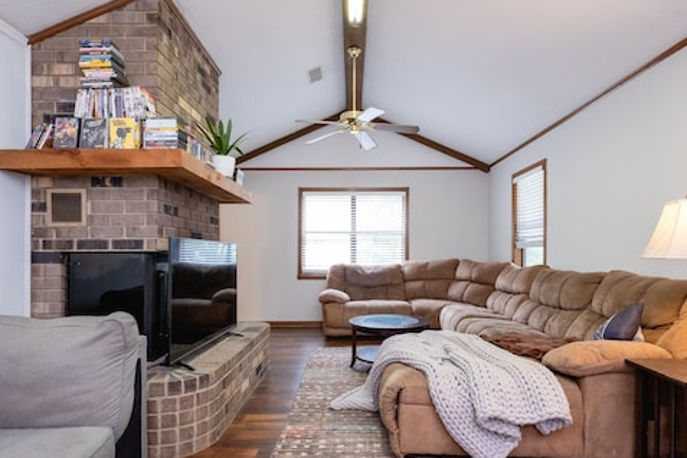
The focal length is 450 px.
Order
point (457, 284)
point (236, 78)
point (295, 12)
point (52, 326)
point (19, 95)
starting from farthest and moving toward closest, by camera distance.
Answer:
1. point (457, 284)
2. point (236, 78)
3. point (295, 12)
4. point (19, 95)
5. point (52, 326)

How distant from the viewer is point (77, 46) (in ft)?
9.07

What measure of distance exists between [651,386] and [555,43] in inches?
98.3

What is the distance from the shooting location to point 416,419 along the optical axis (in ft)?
7.43

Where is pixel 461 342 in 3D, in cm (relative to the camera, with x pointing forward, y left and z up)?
(291, -77, -74)

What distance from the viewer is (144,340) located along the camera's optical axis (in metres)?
2.14

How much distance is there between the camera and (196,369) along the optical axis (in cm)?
252

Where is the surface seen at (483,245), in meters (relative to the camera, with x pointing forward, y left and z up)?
(6.84, -2.12, -0.26)

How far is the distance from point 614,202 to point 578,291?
801 millimetres

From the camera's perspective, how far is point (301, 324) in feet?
21.6

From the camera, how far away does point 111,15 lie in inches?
110

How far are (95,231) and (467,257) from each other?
5317 millimetres

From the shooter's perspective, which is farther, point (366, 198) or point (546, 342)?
point (366, 198)

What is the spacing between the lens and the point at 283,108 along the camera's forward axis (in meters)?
5.54

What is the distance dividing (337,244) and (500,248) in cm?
234

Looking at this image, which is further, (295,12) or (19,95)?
(295,12)

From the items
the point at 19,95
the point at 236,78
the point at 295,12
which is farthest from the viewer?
the point at 236,78

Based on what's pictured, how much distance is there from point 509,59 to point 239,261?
447cm

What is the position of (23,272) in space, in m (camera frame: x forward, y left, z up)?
(2.67, 1.87, -0.26)

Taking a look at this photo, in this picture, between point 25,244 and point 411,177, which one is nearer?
point 25,244

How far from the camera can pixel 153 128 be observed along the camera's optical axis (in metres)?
2.52

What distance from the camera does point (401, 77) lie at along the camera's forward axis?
4.89 metres

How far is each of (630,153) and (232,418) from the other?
3.46 metres
